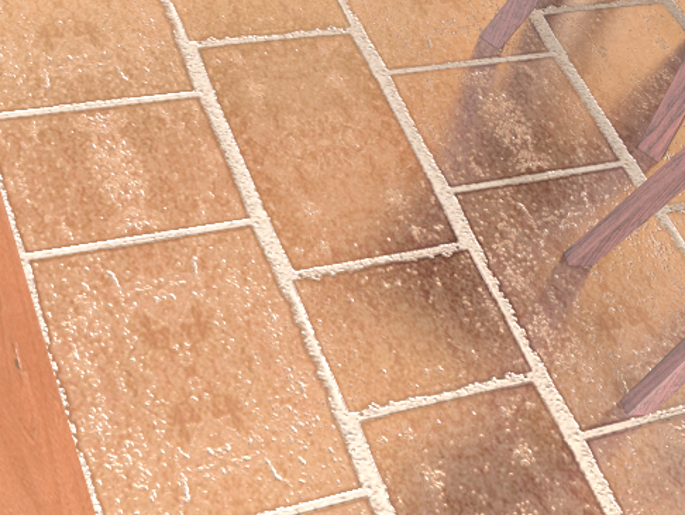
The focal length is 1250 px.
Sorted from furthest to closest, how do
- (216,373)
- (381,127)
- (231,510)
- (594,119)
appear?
1. (594,119)
2. (381,127)
3. (216,373)
4. (231,510)

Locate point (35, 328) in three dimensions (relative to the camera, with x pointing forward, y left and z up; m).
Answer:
(1.94, 0.48, -0.11)

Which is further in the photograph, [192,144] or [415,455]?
[192,144]

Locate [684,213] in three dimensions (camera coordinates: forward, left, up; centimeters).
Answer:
(253, -67, 9)

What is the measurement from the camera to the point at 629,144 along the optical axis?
2603 millimetres

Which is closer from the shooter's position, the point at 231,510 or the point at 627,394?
the point at 231,510

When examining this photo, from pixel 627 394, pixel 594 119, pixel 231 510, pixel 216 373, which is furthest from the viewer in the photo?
pixel 594 119

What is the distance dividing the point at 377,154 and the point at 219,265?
1.41 feet

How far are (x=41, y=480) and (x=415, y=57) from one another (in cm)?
121

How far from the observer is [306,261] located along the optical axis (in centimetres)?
218

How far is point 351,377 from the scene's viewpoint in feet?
6.81

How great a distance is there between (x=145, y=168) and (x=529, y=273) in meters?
0.72

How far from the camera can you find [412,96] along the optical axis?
250 cm

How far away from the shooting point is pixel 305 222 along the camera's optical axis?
2.23 m

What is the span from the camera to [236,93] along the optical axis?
2358 millimetres

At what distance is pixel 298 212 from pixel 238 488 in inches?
21.6

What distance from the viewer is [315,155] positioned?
2.33m

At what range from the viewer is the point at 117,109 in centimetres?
225

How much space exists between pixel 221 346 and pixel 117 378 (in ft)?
0.61

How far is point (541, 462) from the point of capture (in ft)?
6.88

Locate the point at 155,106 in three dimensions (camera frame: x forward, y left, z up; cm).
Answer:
(228, 34, 28)

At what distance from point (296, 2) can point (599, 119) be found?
2.20 ft

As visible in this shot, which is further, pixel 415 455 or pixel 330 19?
pixel 330 19
